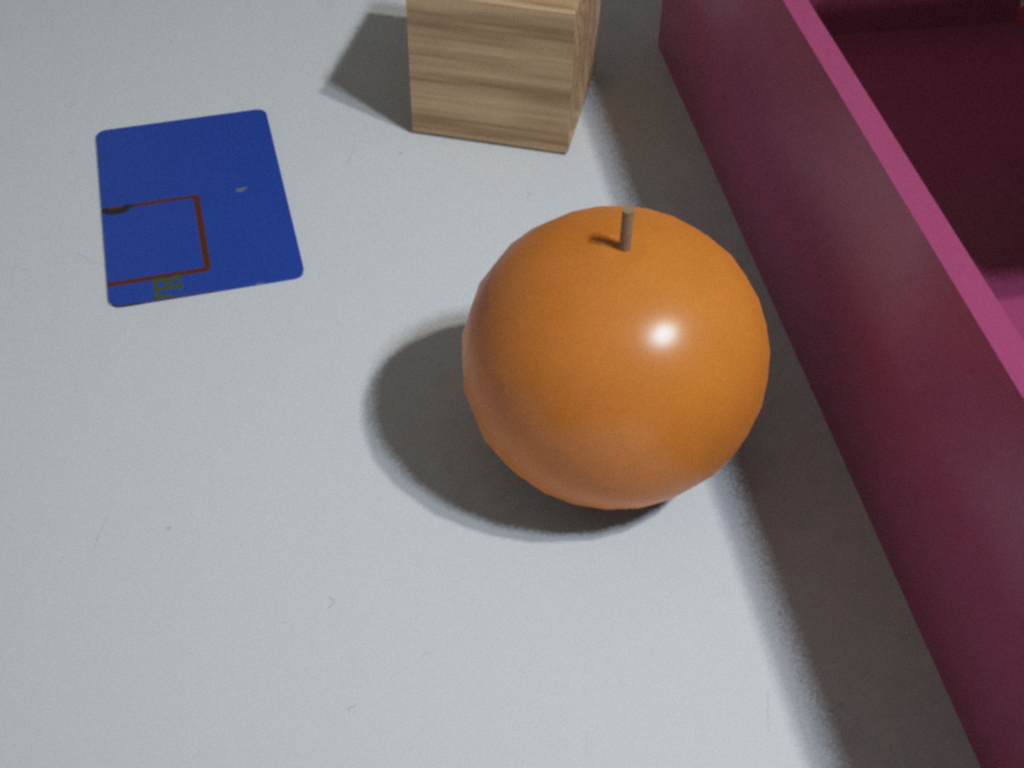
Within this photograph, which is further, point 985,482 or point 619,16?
point 619,16

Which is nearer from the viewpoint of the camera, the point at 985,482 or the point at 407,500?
the point at 985,482

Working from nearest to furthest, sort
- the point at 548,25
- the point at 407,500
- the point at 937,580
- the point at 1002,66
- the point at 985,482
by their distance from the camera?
the point at 985,482 → the point at 937,580 → the point at 407,500 → the point at 548,25 → the point at 1002,66

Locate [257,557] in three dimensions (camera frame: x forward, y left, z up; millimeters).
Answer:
(293, 58, -40)

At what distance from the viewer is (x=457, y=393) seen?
1.083 ft

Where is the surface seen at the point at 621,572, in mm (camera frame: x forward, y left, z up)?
(291, -25, -43)

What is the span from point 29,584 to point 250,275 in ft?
0.363

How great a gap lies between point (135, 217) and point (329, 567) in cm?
14.3

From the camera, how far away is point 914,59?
0.440m

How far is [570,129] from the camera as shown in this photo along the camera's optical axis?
0.400m

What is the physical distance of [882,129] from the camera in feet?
0.934

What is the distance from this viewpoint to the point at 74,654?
0.900 ft

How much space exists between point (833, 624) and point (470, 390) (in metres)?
0.096

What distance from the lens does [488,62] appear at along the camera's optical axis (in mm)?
385

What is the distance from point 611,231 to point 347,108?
0.173 metres

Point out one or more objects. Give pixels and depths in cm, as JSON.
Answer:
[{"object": "card", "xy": [193, 208], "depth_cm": 38.1}]

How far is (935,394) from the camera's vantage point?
26.2cm

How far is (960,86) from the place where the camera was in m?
0.429
